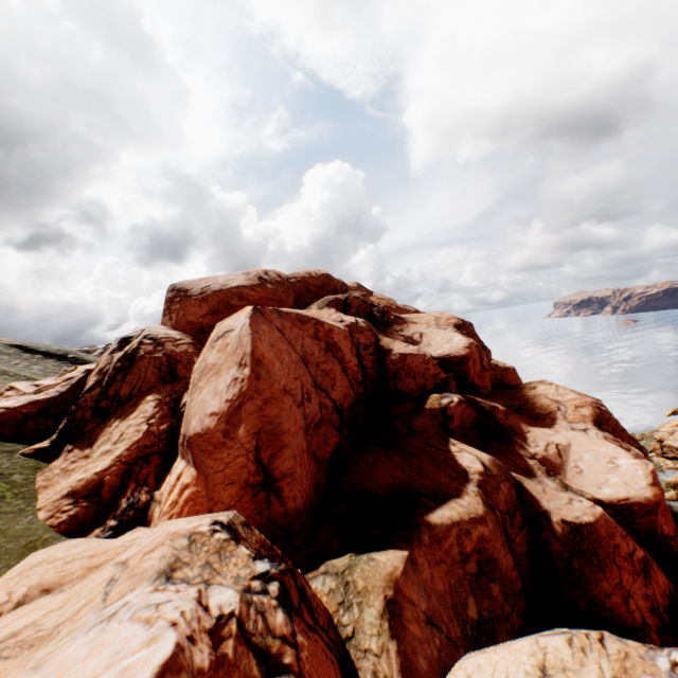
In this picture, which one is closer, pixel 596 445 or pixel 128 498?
pixel 128 498

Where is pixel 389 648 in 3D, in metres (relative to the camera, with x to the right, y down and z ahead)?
(1.38, 8.53, 9.33)

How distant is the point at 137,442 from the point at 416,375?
21316 millimetres

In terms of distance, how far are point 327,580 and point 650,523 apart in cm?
2164

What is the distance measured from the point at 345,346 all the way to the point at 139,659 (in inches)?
871

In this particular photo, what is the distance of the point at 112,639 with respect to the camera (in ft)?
20.6

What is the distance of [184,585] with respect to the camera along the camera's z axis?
26.5ft

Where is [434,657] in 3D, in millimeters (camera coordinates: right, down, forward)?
(2861, 9501, 10117)

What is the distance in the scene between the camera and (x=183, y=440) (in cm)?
1948

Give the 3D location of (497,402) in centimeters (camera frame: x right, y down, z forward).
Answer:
(1442, 574, 3086)

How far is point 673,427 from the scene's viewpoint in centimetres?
4788

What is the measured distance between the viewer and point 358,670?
9805mm

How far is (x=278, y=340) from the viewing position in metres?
20.6

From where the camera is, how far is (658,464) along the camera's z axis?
42781 mm

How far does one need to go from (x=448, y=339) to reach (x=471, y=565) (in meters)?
22.4

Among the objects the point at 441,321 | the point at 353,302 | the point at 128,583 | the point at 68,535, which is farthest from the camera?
the point at 441,321

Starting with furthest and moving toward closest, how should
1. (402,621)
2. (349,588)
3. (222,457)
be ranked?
(222,457) > (349,588) > (402,621)

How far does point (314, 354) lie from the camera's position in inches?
953

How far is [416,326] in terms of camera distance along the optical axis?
1522 inches

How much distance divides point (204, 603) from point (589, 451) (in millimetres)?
26800

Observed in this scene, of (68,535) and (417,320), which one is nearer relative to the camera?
(68,535)

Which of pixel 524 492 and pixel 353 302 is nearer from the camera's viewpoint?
pixel 524 492

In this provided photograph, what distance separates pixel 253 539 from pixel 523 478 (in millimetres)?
17611
